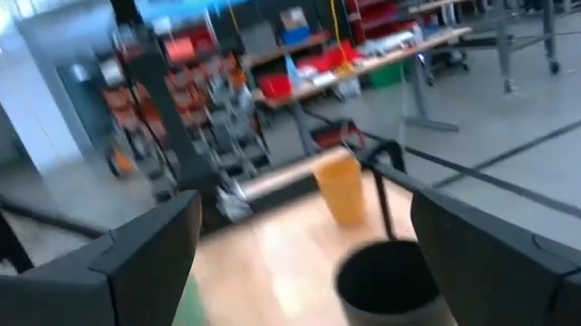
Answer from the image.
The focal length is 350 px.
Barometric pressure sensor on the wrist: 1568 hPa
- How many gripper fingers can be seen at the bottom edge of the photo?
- There are two gripper fingers at the bottom edge.
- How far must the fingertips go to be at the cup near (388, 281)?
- 0.186 meters
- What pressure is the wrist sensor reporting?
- 1568 hPa
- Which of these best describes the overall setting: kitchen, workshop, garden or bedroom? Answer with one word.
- Workshop
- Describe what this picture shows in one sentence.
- A blurry, tilted view between two dark gripper fingers shows a light wooden surface with an orange cup and a dark round container, with cluttered work tables and shelving in the room behind.
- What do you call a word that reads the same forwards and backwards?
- A palindrome
